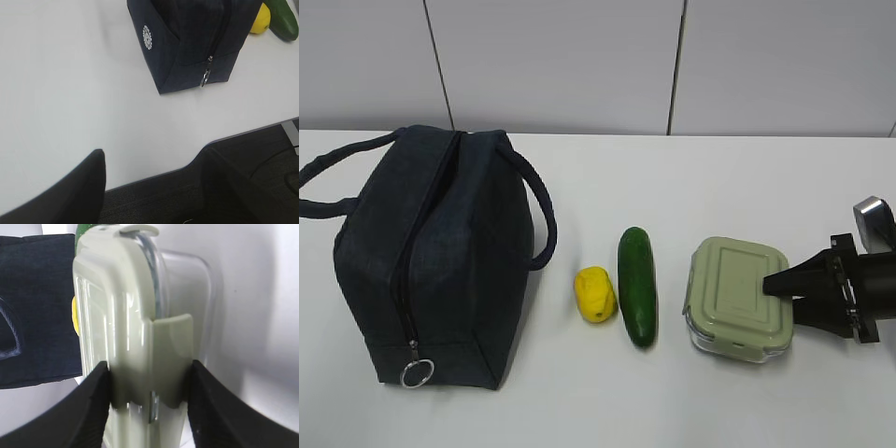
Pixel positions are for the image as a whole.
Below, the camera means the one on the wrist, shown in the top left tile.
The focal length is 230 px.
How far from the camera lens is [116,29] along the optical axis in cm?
42.0

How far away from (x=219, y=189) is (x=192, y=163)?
240 millimetres

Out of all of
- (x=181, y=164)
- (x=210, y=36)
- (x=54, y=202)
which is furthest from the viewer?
(x=181, y=164)

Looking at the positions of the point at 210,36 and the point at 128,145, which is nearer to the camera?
the point at 210,36

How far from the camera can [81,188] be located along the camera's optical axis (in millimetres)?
85

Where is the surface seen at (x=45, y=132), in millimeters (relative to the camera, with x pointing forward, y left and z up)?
(328, 148, -40)

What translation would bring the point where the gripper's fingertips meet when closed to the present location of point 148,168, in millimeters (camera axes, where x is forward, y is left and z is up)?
(194, 5, -56)

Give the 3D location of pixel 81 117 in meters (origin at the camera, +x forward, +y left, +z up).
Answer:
(0.341, 0.100, -0.020)

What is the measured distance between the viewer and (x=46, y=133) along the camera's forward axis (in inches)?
12.89

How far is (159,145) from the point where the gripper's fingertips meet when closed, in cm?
21.2

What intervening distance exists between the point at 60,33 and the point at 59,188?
0.381m

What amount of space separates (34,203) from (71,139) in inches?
10.43

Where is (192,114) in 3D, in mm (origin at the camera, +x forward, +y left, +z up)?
(355, -67, -15)

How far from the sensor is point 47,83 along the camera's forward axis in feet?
1.189

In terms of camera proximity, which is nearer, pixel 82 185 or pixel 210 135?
pixel 82 185

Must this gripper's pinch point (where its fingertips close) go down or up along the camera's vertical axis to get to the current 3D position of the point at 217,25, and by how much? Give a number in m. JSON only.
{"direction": "up", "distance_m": 0.114}

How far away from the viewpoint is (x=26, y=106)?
34.3 centimetres

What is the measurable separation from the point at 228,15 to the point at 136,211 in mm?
881

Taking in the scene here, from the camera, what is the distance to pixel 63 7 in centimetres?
43.7

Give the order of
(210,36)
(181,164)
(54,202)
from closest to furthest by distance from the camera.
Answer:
(54,202) < (210,36) < (181,164)

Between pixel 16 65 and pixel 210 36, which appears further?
pixel 16 65

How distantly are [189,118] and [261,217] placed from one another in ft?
0.948

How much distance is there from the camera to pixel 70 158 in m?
0.314

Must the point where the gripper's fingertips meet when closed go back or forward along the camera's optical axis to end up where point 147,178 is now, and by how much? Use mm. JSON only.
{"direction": "forward", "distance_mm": 190}

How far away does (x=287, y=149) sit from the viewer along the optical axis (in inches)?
43.10

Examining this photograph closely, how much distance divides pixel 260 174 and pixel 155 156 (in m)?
0.908

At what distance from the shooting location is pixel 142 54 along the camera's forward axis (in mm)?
399
